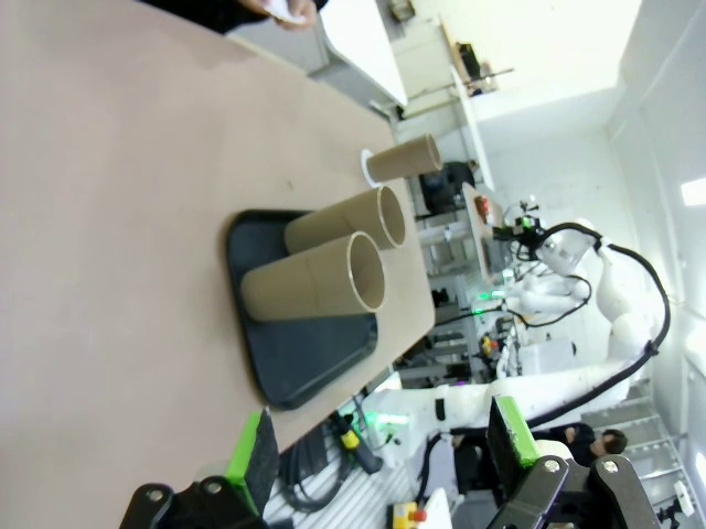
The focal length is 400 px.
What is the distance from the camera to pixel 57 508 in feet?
0.704

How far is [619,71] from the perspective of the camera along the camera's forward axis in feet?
9.707

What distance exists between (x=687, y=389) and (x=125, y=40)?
4660mm

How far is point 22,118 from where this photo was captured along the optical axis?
24.8cm

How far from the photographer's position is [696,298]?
2686 mm

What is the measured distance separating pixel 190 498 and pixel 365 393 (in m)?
0.949

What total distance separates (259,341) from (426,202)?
3244mm

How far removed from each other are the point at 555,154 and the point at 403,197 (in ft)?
13.971

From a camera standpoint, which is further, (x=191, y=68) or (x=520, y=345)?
(x=520, y=345)

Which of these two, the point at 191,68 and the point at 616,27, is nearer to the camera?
the point at 191,68

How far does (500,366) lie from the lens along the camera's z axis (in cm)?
235.0

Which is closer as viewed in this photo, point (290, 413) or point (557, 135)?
point (290, 413)

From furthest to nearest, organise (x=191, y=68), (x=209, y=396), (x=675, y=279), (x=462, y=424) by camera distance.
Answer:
(x=675, y=279) → (x=462, y=424) → (x=191, y=68) → (x=209, y=396)

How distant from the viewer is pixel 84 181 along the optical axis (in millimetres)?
308

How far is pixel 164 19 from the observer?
41.3cm

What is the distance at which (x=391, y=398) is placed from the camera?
993 mm

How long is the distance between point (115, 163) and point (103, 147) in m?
0.022

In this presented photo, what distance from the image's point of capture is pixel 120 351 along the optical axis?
0.316 m

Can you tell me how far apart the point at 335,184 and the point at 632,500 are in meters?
0.720

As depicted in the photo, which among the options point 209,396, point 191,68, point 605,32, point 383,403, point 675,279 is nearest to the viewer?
point 209,396

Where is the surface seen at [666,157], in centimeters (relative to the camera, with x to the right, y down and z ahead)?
(284.7, -103.3, 274.5)

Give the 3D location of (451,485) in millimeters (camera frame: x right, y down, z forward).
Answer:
(623, 1367, 2250)

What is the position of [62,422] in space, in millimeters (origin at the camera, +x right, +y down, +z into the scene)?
(-236, 123, 247)
